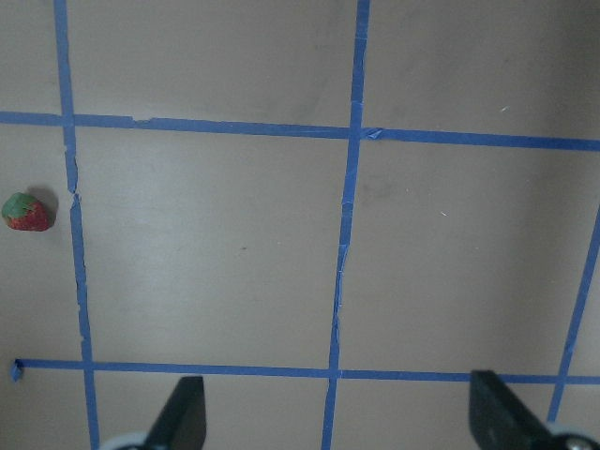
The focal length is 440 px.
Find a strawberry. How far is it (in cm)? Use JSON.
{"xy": [23, 213], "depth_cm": 35.8}
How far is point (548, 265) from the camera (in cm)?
41.1
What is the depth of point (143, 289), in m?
0.407
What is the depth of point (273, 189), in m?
0.385
